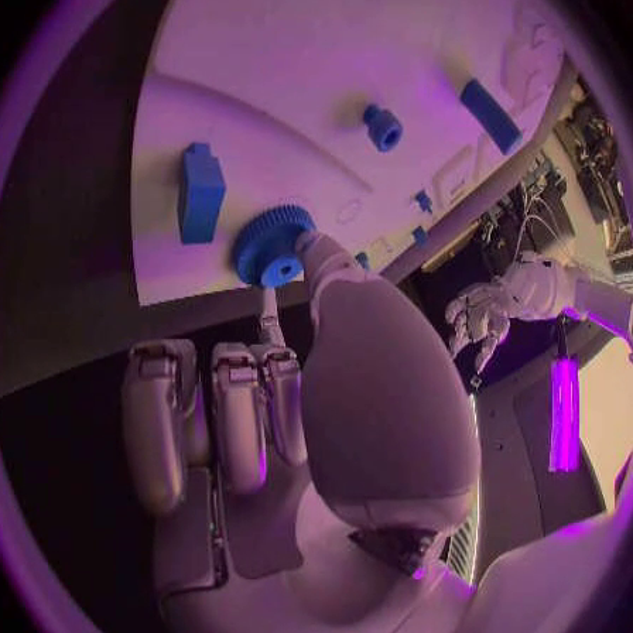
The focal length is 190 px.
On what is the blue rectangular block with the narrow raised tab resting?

It is resting on the pale, light-coloured surface.

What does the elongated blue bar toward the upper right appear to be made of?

It appears to be made of plastic.

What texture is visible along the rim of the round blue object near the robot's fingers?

Evenly spaced ridges or teeth

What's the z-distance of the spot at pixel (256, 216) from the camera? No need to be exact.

104 mm

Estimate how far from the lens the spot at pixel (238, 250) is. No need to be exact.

111 mm

